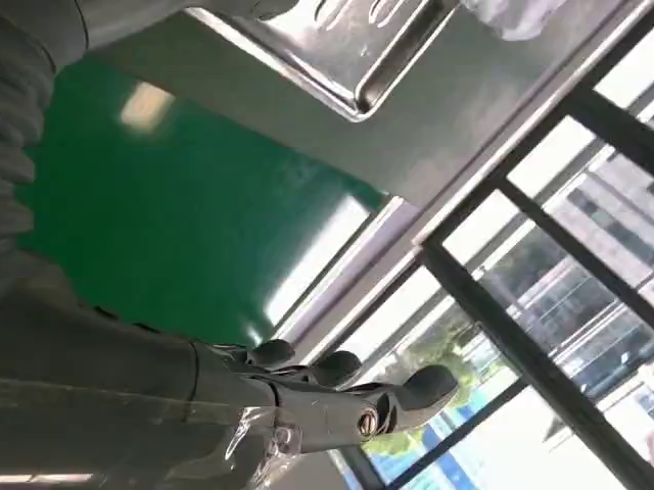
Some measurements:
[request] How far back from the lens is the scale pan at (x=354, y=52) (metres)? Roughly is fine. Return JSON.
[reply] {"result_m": 0.38}
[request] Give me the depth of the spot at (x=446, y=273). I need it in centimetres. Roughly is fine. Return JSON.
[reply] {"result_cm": 226}
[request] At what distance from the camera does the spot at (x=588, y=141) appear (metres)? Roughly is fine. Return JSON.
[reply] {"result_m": 2.14}
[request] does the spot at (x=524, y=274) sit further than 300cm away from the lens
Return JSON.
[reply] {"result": false}
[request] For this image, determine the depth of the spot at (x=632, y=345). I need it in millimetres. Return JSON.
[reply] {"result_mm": 1857}
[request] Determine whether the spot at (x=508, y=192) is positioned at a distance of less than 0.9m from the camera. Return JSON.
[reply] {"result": false}
